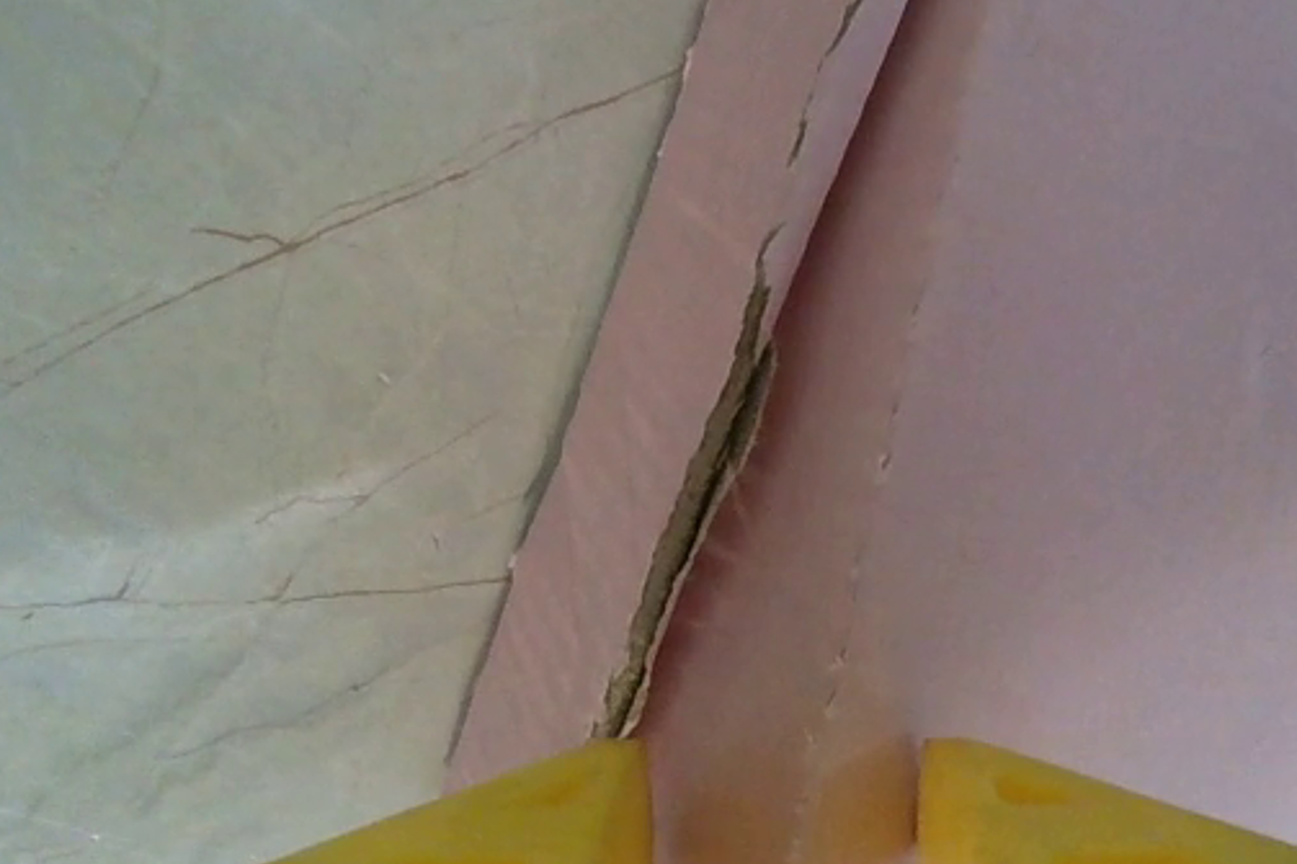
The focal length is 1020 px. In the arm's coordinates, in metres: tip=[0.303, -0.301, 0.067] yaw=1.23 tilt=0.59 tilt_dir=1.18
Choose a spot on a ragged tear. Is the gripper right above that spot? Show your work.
Ragged tear: pixel (702, 486)
Spot straight below the gripper: (785, 794)
Offset right in the image ≈ 0.000 m
Offset up in the image ≈ 0.026 m
Image right, in the arm's axes = (cos(yaw), sin(yaw)) = (cos(1.23), sin(1.23)) = (0.334, 0.942)
Image up, in the arm's axes = (-sin(yaw), cos(yaw)) = (-0.942, 0.334)
Move = offset right × image right + offset up × image up = 0.000 × (0.334, 0.942) + 0.026 × (-0.942, 0.334) = (-0.024, 0.009) m
Target = tip + move = (0.303, -0.301) + (-0.024, 0.009) = (0.279, -0.292) m
Distance to move = √((-0.024)² + 0.009²) = 0.026 m
Lined up (within 0.02 m)? 0.026 ≥ 0.02, so no
